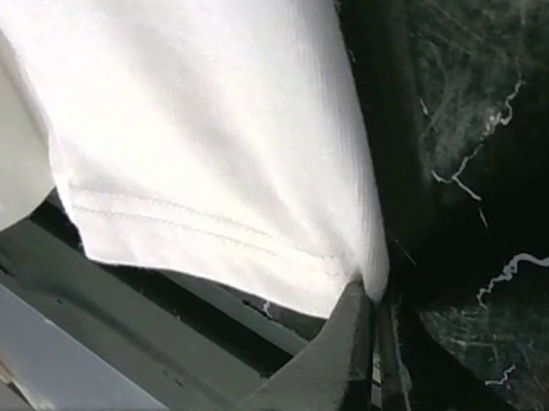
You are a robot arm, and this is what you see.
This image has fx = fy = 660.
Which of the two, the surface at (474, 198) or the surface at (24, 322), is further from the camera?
surface at (24, 322)
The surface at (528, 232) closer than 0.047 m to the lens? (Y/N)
N
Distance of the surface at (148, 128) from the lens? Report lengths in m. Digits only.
0.155
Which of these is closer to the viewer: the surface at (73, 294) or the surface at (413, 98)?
surface at (413, 98)
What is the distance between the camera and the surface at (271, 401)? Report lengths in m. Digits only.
0.083
